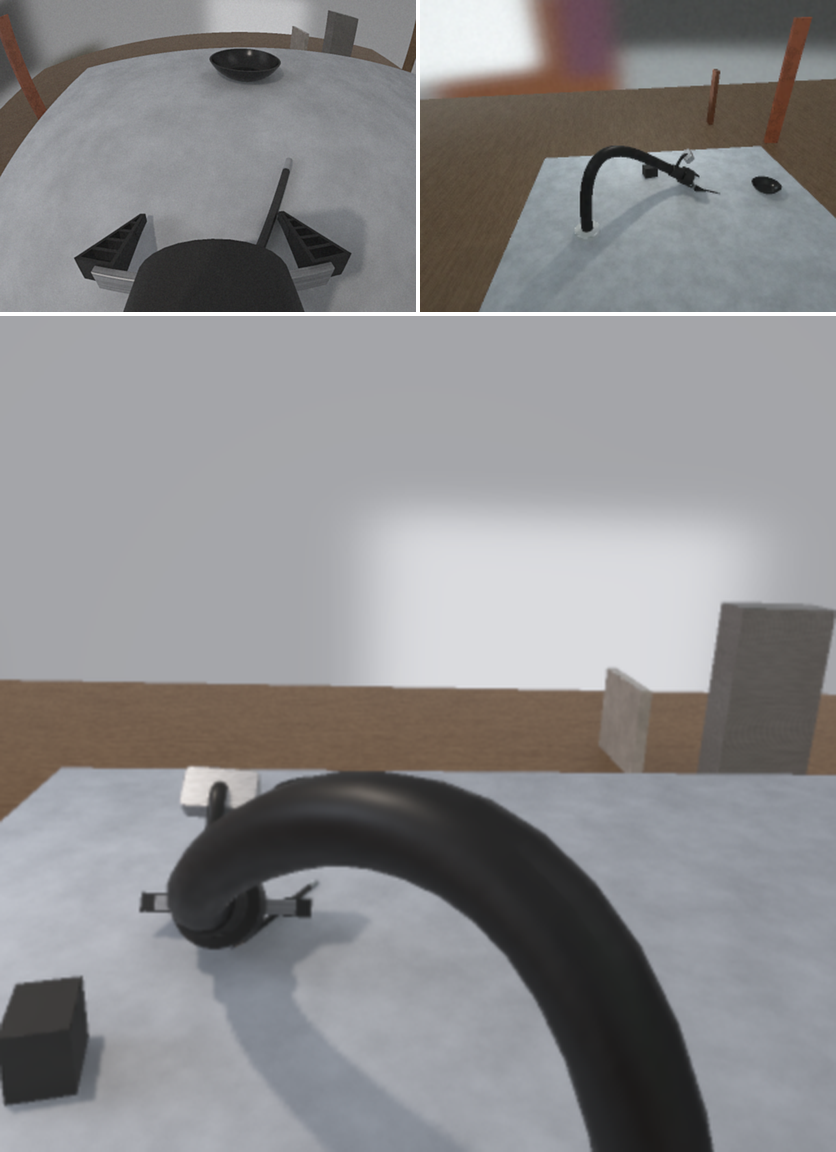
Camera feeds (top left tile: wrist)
Of the pencil near x=275, y=204 and the point at x=298, y=114, the camera is closer to the pencil near x=275, y=204.
From where the picture was taken, the bowl near x=244, y=63 is about 0.340 metres away.
Along the camera's viewing axis, the point at x=297, y=194 is 0.160 metres out.
The vector from the bowl near x=244, y=63 to the pencil near x=275, y=204 has a length of 0.281 metres.
The z-distance from the camera to the point at x=200, y=77 is 0.321 metres.
From the viewpoint of this photo, the point at x=120, y=149 is 0.211 metres away.
Looking through the camera, the point at x=321, y=86 is about 0.292 metres away.
